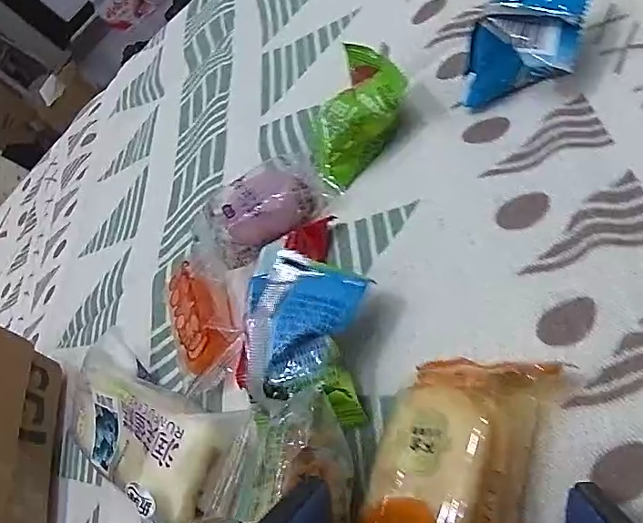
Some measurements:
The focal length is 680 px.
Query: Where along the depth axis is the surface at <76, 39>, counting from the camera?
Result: Maybe 3122 mm.
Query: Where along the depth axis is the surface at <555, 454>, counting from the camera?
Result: Maybe 154 mm.
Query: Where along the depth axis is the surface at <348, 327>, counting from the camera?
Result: Maybe 228 mm.
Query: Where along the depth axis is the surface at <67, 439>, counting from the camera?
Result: Maybe 333 mm.
